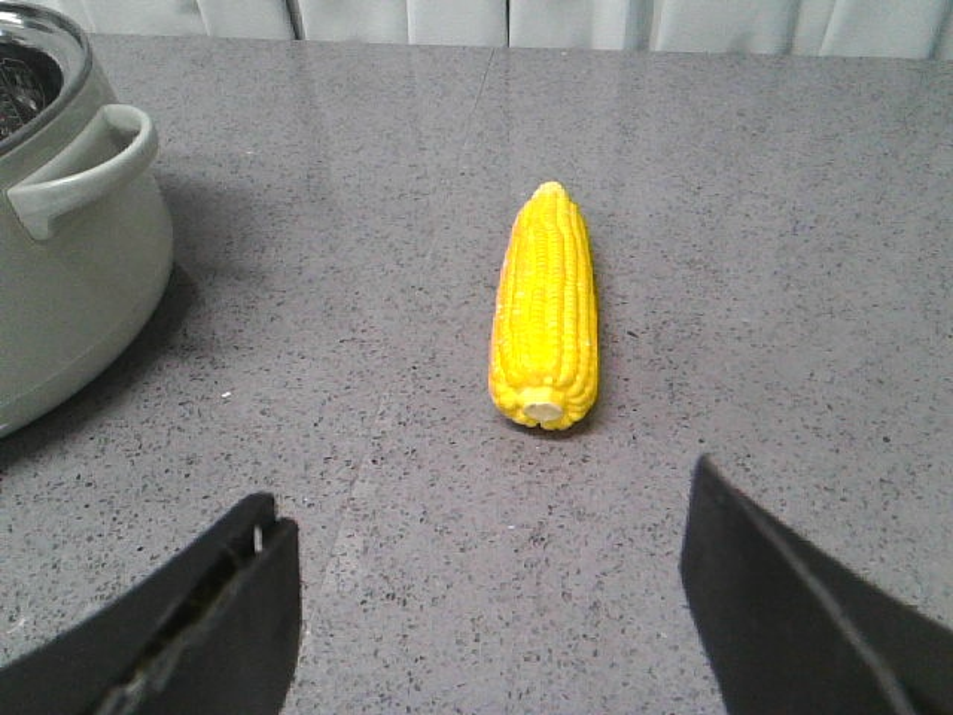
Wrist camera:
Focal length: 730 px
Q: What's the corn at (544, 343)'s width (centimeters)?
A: Approximately 4.9 cm
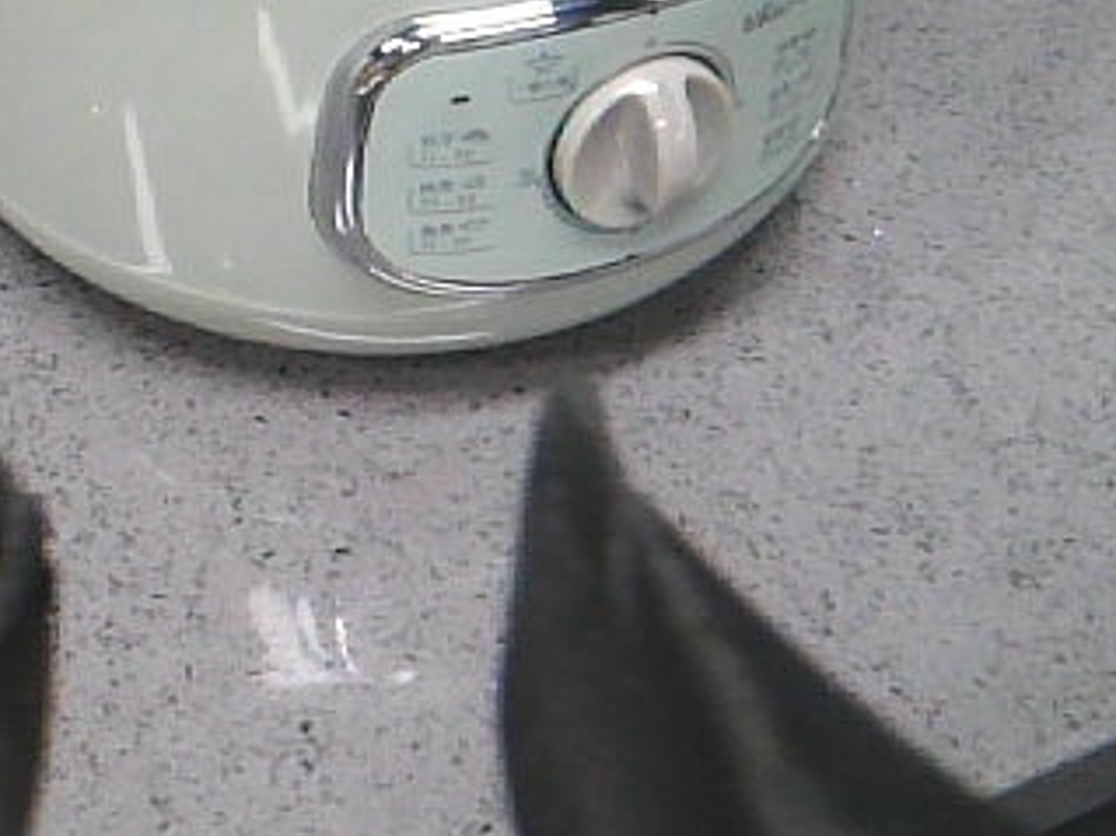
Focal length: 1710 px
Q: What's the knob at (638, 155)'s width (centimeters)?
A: Approximately 3.9 cm
